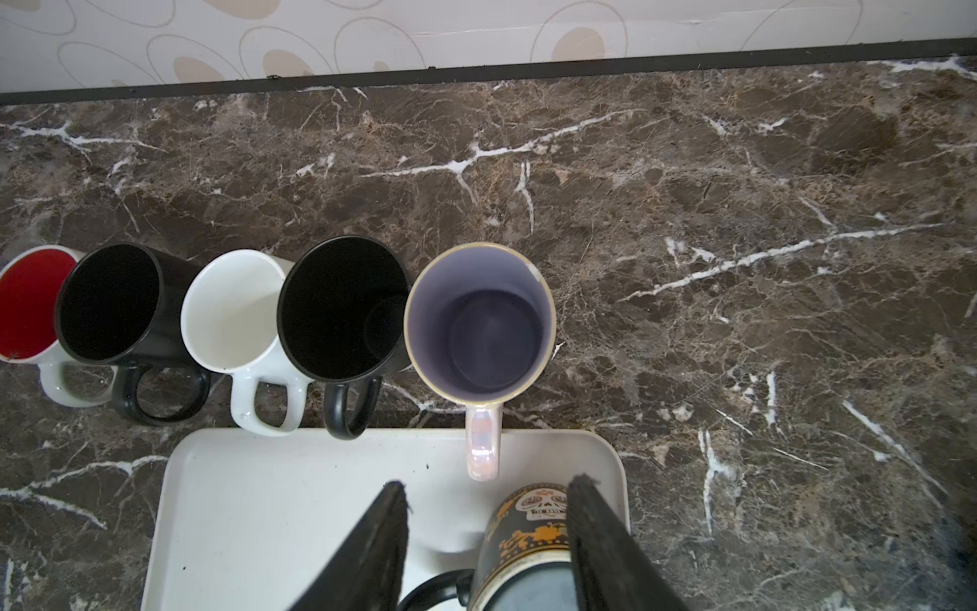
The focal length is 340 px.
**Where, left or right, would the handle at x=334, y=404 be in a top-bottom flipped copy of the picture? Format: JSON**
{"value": "left"}

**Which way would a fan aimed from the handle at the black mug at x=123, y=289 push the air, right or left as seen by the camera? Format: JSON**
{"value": "left"}

